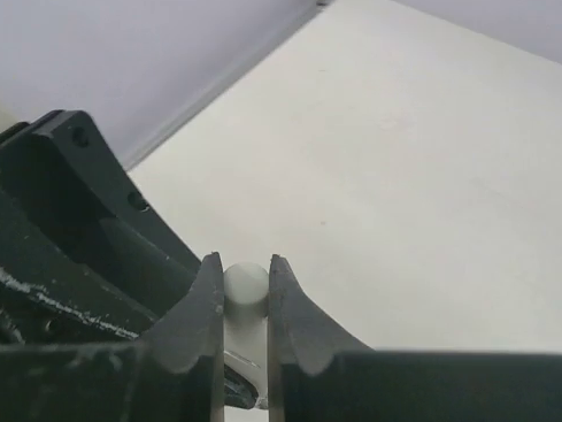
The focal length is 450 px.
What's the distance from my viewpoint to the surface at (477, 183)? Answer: Roughly 0.598 m.
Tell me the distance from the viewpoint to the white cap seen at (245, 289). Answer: Its depth is about 0.131 m.
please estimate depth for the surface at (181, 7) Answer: Its depth is about 0.685 m.
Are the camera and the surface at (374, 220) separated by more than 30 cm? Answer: Yes.
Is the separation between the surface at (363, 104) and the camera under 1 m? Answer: Yes.
